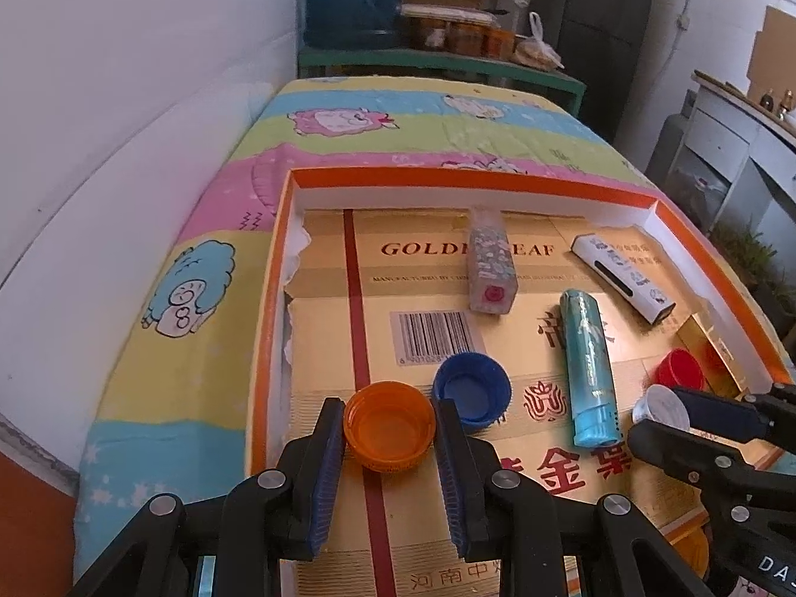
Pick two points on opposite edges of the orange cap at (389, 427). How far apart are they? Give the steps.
Real span ~ 3.1 cm
Opposite edges: (389, 381), (389, 472)
Span in the image = 472 - 381 = 91 px
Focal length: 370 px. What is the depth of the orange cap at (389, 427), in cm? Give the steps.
Distance from the camera = focal length * real span / span in the image = 370 * 3.1 / 91 = 12.6 cm
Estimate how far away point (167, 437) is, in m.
0.124
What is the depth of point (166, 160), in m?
0.198
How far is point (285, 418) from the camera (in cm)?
13.3
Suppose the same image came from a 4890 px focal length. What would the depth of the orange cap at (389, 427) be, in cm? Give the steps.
Distance from the camera = focal length * real span / span in the image = 4890 * 3.1 / 91 = 166.6 cm
